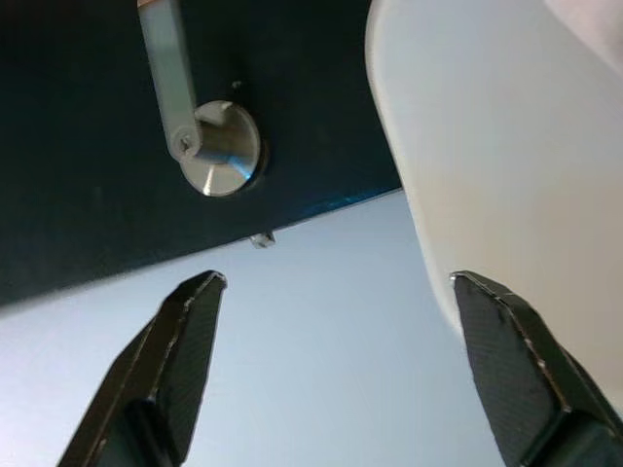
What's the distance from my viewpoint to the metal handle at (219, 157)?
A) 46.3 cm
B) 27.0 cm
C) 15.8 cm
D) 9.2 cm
B) 27.0 cm
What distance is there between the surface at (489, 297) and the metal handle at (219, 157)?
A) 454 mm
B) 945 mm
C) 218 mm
C) 218 mm
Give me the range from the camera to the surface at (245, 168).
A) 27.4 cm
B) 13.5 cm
A) 27.4 cm
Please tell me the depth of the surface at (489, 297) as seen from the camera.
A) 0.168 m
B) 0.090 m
B) 0.090 m
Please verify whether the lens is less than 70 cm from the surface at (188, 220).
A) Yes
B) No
A) Yes
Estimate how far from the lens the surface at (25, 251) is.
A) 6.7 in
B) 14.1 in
B) 14.1 in
